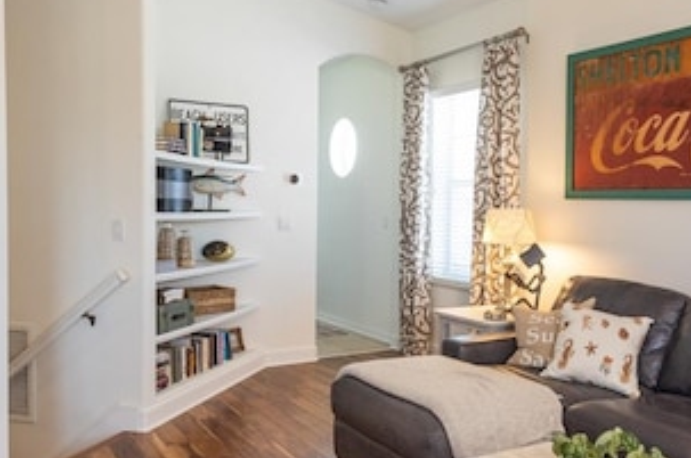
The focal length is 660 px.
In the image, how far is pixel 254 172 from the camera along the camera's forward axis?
490 centimetres

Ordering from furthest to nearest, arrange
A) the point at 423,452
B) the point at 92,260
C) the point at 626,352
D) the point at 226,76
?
the point at 226,76
the point at 92,260
the point at 626,352
the point at 423,452

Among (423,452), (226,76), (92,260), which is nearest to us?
(423,452)

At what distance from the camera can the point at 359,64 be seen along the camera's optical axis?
6446 millimetres

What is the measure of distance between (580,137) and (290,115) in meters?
2.26

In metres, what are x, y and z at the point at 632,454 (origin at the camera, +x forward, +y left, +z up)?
(1.67, -0.76, -0.59)

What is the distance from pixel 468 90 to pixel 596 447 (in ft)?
12.8

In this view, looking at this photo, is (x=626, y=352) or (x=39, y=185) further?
(x=39, y=185)

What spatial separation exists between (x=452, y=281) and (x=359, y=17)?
2355 mm

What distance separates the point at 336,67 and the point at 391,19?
46.1 inches

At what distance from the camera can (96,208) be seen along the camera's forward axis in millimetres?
3866

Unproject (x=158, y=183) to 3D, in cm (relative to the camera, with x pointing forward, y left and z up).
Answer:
(410, 110, 27)

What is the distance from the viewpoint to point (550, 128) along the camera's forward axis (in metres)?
4.38

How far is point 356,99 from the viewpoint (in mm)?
6539

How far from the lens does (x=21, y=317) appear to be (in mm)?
4022

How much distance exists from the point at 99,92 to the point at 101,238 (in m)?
0.81

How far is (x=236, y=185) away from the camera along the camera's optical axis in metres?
4.93

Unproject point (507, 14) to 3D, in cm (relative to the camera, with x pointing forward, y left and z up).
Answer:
(471, -119, 155)

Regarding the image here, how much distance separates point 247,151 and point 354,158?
1.83m

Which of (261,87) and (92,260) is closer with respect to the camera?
(92,260)

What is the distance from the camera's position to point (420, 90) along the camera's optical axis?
5532 mm

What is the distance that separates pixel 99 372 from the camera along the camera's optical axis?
3934mm

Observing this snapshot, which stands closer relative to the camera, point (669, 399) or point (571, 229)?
point (669, 399)
